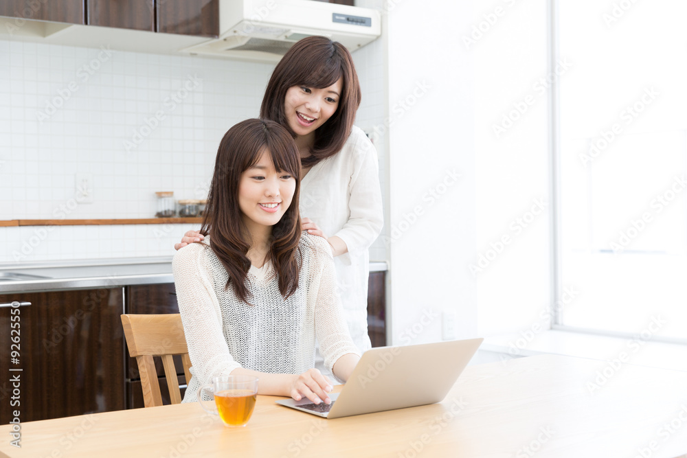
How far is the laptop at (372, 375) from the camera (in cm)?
101.1
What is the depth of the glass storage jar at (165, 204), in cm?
309.8
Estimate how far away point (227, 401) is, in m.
0.941
